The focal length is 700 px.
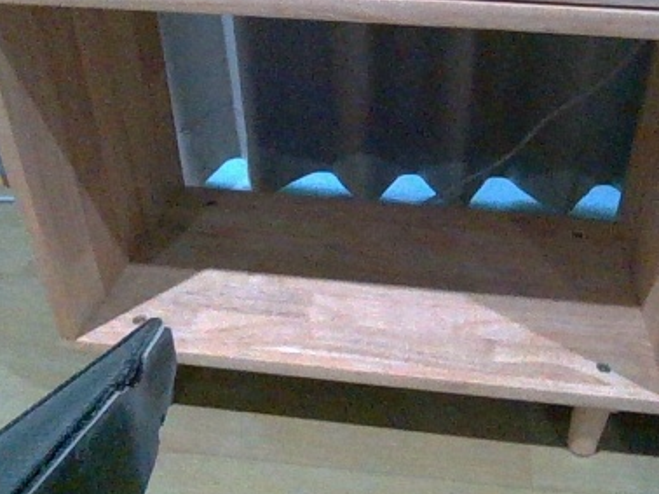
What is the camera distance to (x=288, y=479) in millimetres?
724

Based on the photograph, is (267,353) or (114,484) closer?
(114,484)

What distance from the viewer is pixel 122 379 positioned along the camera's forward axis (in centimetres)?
8.8

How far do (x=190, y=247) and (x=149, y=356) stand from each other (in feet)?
2.416

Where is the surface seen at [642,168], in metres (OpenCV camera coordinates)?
(0.318, -0.079, 0.679)

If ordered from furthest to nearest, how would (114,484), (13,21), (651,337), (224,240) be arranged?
1. (224,240)
2. (651,337)
3. (13,21)
4. (114,484)

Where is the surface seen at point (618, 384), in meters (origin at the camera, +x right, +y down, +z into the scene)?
(0.268, 0.128, 0.634)

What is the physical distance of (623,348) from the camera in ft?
2.186

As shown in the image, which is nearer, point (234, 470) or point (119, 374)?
point (119, 374)

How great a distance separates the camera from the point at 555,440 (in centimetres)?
73.8

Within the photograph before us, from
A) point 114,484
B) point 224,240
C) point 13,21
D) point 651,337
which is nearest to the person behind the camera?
point 114,484

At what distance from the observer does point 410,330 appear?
2.308ft

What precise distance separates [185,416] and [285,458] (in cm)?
13.1

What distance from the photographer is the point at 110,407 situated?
0.085 meters

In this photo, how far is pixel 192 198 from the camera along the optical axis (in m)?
0.894

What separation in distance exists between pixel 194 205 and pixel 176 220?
35 millimetres

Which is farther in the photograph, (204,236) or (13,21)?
(204,236)

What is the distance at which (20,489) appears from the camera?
0.235 feet

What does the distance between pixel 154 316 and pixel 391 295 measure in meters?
0.247

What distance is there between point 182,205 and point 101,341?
236mm

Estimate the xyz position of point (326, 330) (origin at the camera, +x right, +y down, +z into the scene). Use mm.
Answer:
(-2, 83, 709)

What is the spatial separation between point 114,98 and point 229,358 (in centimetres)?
27.4

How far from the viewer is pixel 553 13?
16.01 inches
